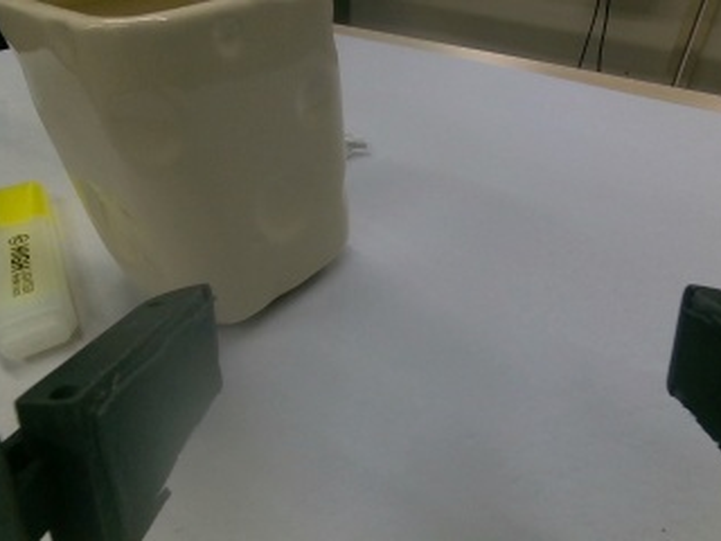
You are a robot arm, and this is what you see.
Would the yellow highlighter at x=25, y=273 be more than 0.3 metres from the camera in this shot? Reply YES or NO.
NO
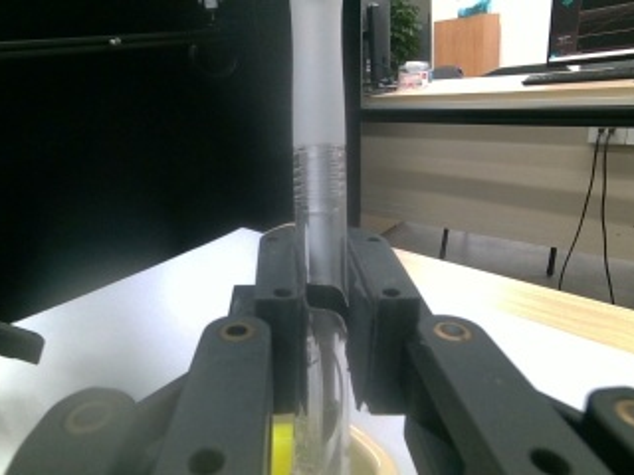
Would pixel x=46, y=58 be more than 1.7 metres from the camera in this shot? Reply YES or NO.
NO
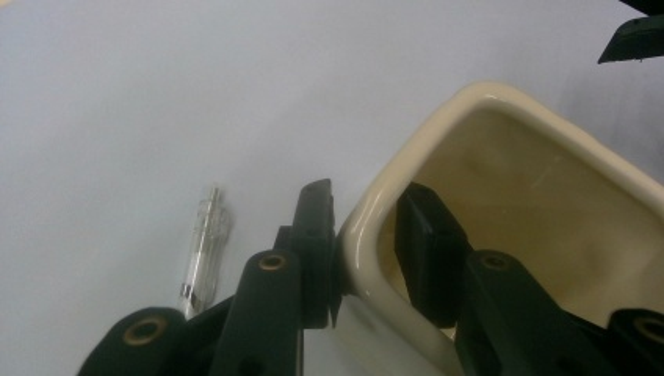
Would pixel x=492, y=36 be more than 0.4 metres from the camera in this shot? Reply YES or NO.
NO
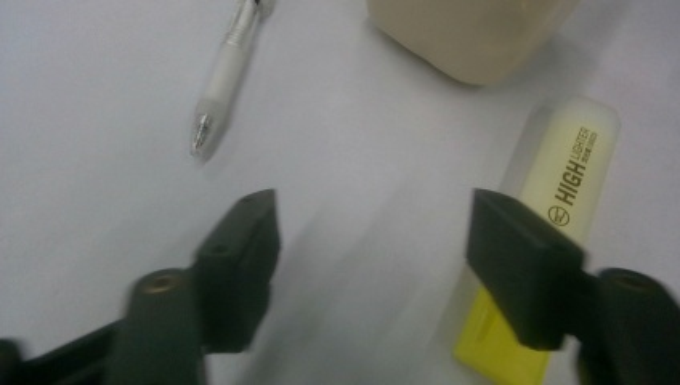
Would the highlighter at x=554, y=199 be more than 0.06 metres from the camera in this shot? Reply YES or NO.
YES
